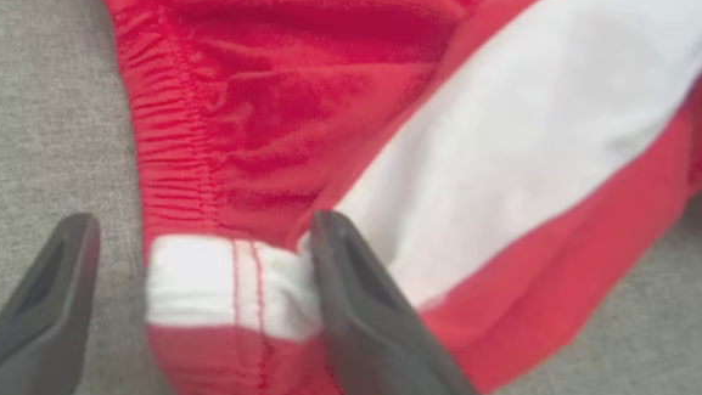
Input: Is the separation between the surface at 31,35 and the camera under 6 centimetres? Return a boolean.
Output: false
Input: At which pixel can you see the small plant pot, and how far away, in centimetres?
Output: I can't find the small plant pot in this picture.
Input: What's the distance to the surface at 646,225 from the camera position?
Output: 14.4 centimetres
